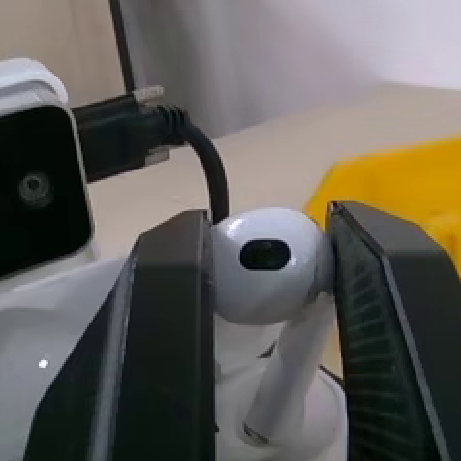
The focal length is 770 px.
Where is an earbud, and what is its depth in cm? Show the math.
Position in the image: (272, 264)
Edge pixels: (272, 208), (272, 324)
Span in pixels = 324 - 208 = 116 px
Physical span ~ 1.5 cm
Distance = focal length * physical span / span in pixels = 770 * 1.5 / 116 = 10.0 cm
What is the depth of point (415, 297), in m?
0.07
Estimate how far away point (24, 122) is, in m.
0.17
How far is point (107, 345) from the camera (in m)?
0.07
